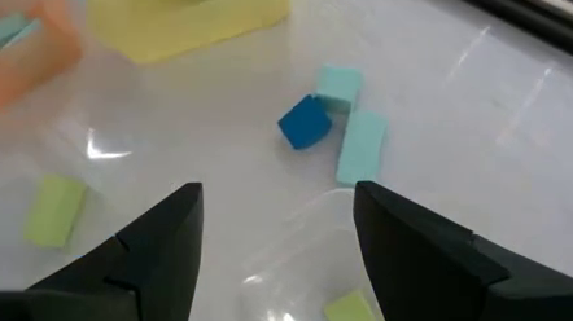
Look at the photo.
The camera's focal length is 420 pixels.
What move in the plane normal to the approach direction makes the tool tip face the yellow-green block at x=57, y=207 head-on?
Left: 18.1 centimetres and down: 13.6 centimetres

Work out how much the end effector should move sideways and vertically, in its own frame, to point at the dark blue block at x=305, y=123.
Right: 3.5 centimetres and down: 5.8 centimetres

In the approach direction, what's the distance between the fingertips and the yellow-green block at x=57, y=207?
22.9 centimetres

